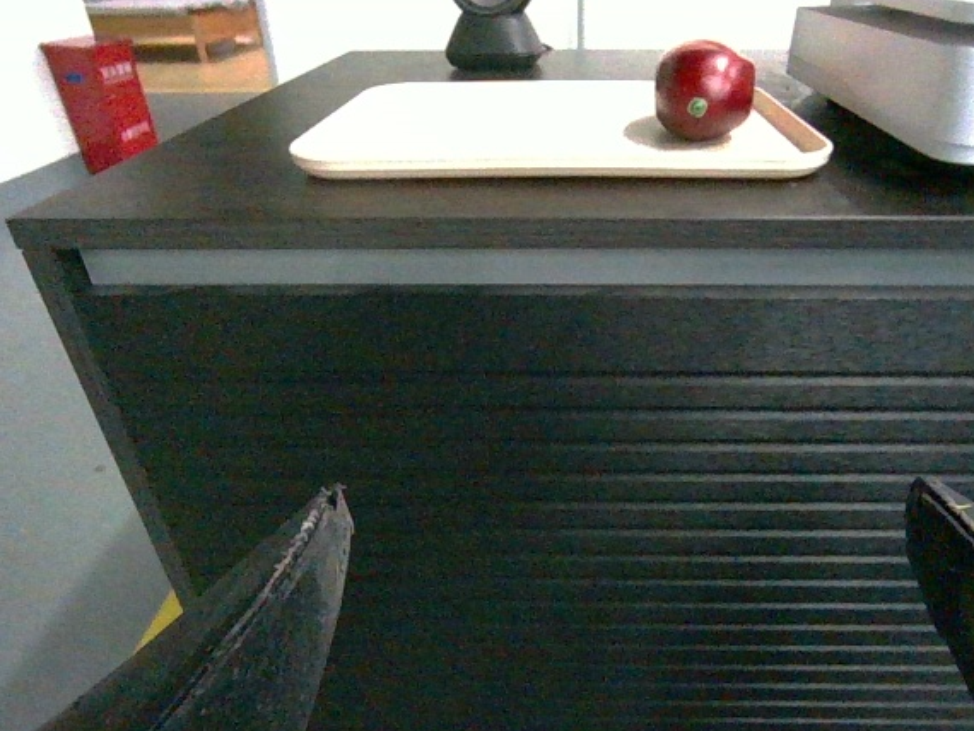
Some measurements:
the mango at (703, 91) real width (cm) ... 6.0
